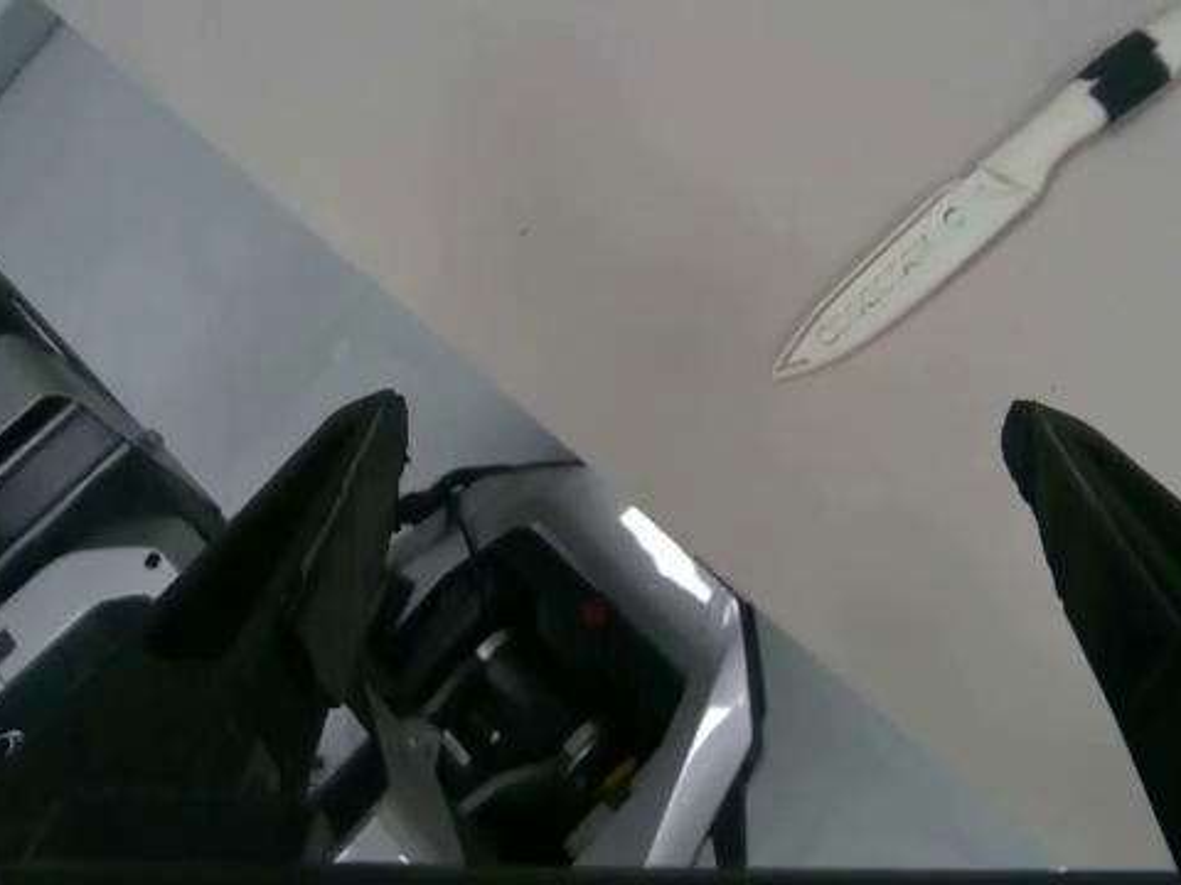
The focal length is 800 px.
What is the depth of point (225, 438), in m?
1.43
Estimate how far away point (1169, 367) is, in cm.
28.6
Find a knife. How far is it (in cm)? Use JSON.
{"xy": [987, 202], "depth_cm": 31.3}
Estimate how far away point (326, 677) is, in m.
0.09
